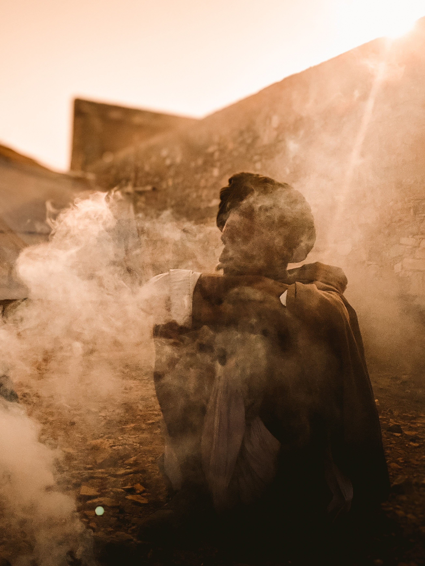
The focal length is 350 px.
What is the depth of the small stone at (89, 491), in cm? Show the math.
Endpoints: (79, 489), (99, 492)
Real size ~ 12.1 cm
Size in pixels = sqrt((99 - 79)**2 + (492 - 489)**2) = 20 px
Distance from the camera = focal length * real size / size in pixels = 350 * 12.1 / 20 = 211.8 cm
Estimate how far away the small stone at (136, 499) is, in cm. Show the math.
Endpoints: (126, 495), (148, 502)
Real size ~ 13.0 cm
Size in pixels = sqrt((148 - 126)**2 + (502 - 495)**2) = 23 px
Distance from the camera = focal length * real size / size in pixels = 350 * 13.0 / 23 = 197.8 cm
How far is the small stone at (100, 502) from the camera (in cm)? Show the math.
Endpoints: (86, 501), (119, 503)
Real size ~ 18.9 cm
Size in pixels = sqrt((119 - 86)**2 + (503 - 501)**2) = 33 px
Distance from the camera = focal length * real size / size in pixels = 350 * 18.9 / 33 = 200.5 cm
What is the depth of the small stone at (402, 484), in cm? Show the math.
Endpoints: (391, 486), (412, 486)
Real size ~ 12.0 cm
Size in pixels = 412 - 391 = 21 px
Distance from the camera = focal length * real size / size in pixels = 350 * 12.0 / 21 = 200.0 cm
